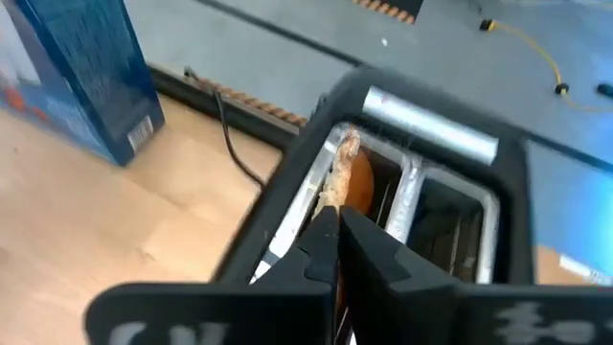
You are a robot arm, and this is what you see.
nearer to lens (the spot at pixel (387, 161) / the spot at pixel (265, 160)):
The spot at pixel (387, 161).
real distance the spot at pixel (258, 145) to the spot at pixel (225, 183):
53mm.
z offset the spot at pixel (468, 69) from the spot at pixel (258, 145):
1438mm.
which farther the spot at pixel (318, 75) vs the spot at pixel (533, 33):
The spot at pixel (533, 33).
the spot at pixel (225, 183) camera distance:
302mm.
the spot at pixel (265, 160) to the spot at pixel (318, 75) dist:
1345mm.
